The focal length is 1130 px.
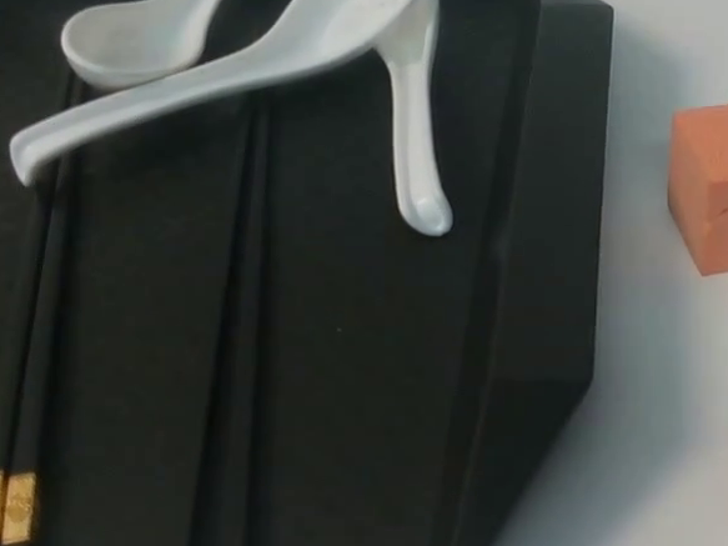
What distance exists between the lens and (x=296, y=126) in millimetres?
401

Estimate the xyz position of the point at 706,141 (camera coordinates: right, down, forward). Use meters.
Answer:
(0.097, -0.037, 0.313)

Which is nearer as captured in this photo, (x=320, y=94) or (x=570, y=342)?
(x=570, y=342)

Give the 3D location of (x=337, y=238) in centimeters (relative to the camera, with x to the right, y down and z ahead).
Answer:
(-0.8, -1.1, 35.6)

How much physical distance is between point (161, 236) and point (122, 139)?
5.5 centimetres

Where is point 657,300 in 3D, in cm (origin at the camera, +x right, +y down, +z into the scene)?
(8.4, 0.8, 31.8)

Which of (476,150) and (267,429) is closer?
(267,429)

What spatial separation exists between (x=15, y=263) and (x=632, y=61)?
22.1cm

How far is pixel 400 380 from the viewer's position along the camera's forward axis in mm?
309

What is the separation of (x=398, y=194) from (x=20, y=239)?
0.385 ft

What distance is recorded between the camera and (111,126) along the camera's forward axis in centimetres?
38.6

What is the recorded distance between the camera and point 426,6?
1.343 ft

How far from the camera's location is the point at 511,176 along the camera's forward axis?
1.074 ft

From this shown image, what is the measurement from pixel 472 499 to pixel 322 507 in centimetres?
4.4

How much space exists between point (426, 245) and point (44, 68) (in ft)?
0.589

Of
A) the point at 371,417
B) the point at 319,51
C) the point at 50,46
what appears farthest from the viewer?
the point at 50,46

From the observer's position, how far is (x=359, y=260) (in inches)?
13.65

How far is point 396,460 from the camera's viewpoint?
29.0 centimetres

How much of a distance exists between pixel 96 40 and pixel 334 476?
0.208 metres

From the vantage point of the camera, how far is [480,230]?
0.348 meters

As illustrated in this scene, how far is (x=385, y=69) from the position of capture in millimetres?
418

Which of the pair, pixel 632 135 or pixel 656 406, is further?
pixel 632 135

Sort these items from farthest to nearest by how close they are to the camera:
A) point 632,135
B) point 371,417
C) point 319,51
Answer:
point 319,51
point 632,135
point 371,417
